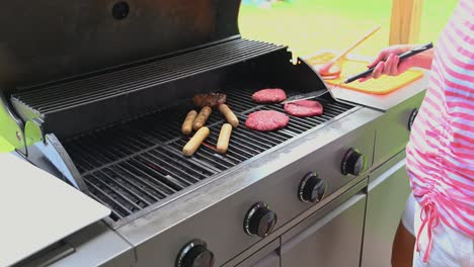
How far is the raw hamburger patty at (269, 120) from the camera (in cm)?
96.9
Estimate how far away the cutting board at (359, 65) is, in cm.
119.4
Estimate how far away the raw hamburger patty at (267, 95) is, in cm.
110.0
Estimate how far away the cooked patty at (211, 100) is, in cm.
108.3
